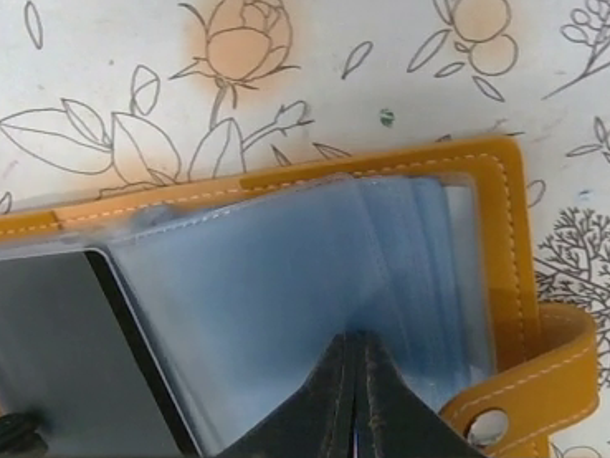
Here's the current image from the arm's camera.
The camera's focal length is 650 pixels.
Quick check: how far is the surface at (546, 184) from the surface at (424, 40)? Answer in cm. A rough figure will do. Don't use digits. four centimetres
Is the surface at (76, 310) nearer the camera than the surface at (275, 45), or is it the reverse? the surface at (275, 45)
Checking: how far is the surface at (215, 262) from the surface at (528, 356)? Answer in cm. A rough figure will do. Don't use digits. seven centimetres
